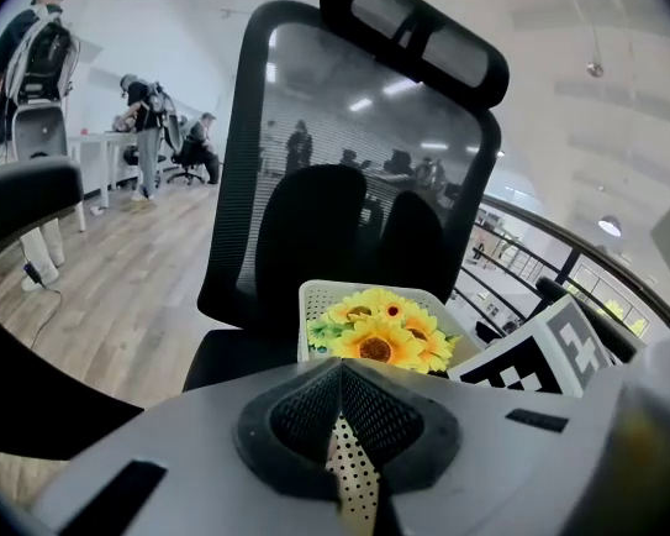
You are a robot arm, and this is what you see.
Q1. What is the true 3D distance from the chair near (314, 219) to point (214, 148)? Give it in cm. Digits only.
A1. 325.9

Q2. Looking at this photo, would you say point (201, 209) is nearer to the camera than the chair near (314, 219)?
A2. Nope.

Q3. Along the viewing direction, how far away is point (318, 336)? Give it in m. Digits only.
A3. 0.212

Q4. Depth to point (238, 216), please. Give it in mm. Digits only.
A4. 216

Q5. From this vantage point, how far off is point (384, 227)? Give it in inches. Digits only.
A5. 11.3

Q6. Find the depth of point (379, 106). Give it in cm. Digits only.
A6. 22.7

